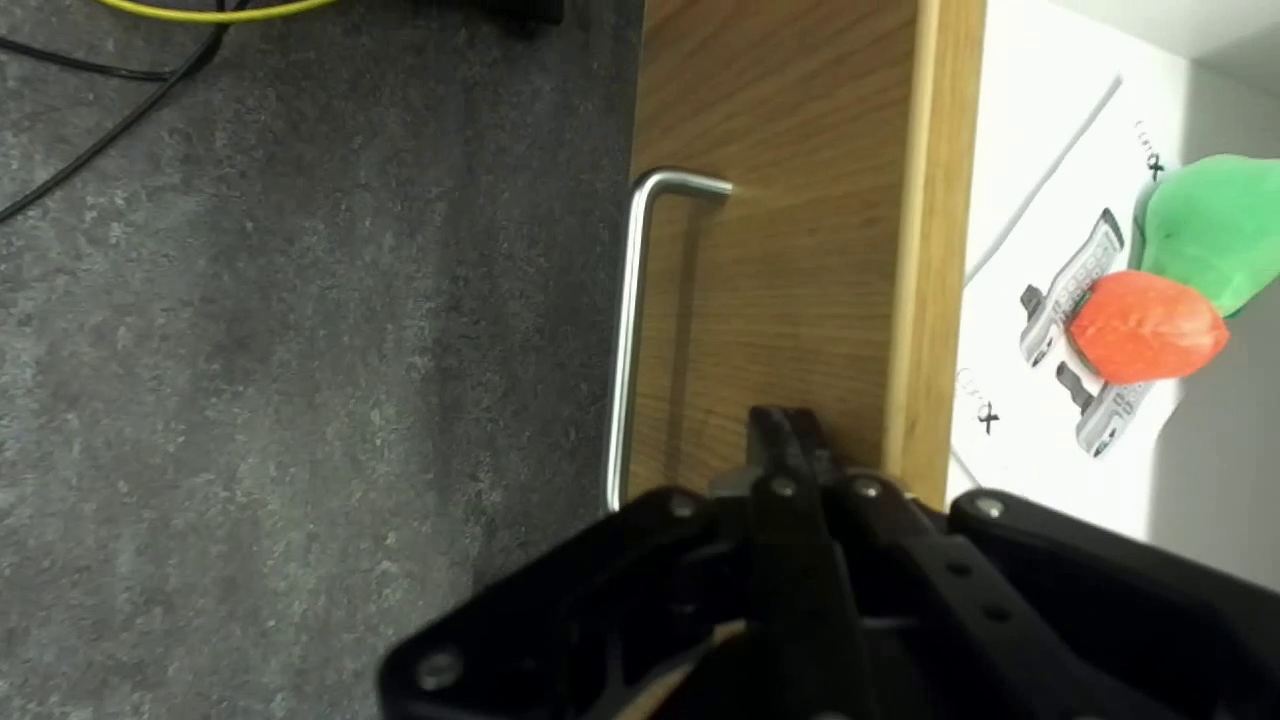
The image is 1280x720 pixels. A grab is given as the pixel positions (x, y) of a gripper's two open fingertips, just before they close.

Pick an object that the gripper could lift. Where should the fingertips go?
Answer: [[1097, 254], [1161, 403]]

